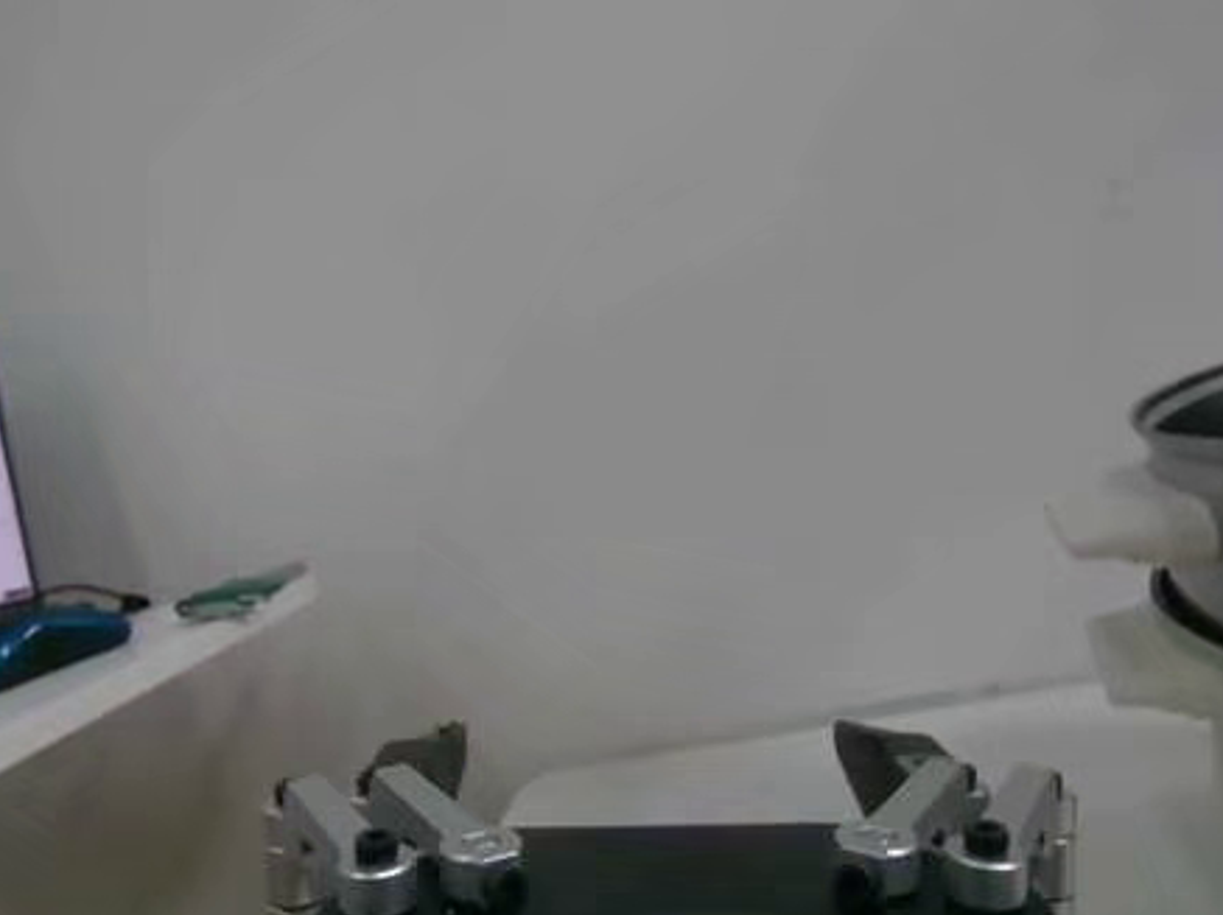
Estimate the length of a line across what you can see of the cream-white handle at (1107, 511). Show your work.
Real span: about 6.4 cm
Edges: (1048, 507), (1215, 521)
Span in the image = sqrt((1215 - 1048)^2 + (521 - 507)^2) = 168 px
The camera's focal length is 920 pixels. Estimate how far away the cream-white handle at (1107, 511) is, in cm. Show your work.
Distance from the camera = focal length * real span / span in the image = 920 * 6.4 / 168 = 35.0 cm
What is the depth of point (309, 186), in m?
0.705
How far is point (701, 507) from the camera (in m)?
0.687
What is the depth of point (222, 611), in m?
0.549
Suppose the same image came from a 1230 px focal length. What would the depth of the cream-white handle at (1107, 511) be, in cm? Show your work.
Distance from the camera = focal length * real span / span in the image = 1230 * 6.4 / 168 = 46.9 cm
